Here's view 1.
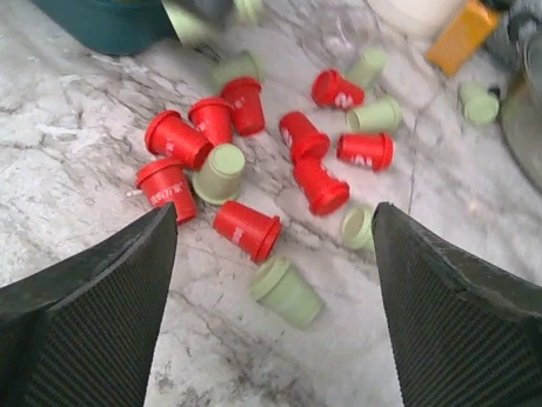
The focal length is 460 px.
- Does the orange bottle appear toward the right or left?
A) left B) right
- B
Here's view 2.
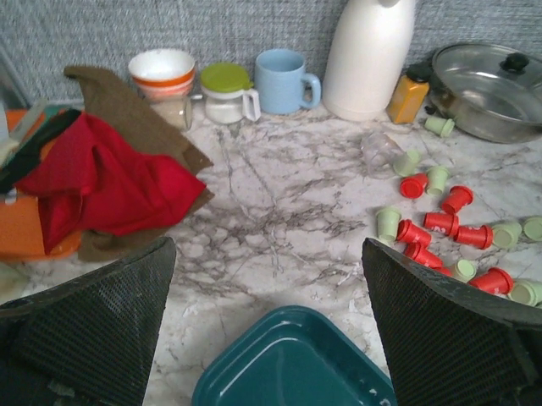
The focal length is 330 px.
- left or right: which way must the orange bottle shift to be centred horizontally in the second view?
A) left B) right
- A
